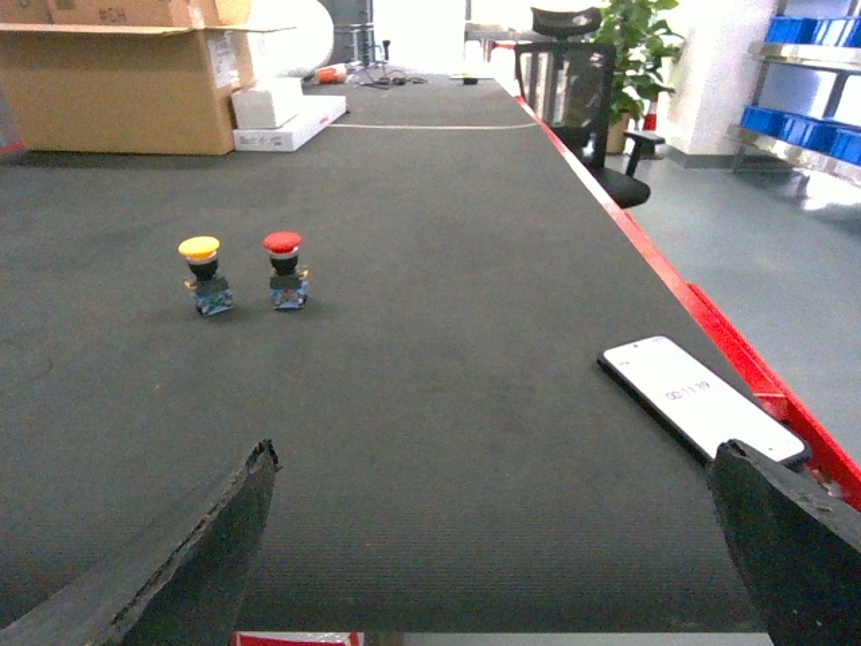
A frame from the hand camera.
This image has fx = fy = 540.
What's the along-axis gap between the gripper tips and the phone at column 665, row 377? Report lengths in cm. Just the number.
31.5
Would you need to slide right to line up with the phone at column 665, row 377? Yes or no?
yes
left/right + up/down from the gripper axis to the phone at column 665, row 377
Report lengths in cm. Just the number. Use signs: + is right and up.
18.1, -19.9
